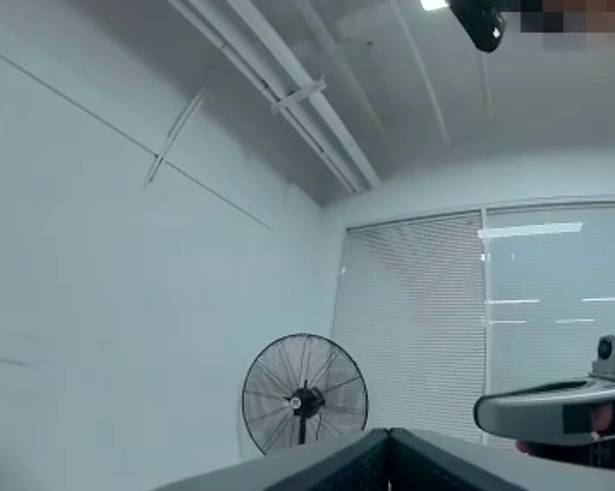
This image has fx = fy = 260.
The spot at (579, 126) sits 4 feet from the camera.
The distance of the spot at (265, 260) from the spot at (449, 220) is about 4 feet.
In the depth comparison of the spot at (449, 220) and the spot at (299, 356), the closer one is the spot at (299, 356).
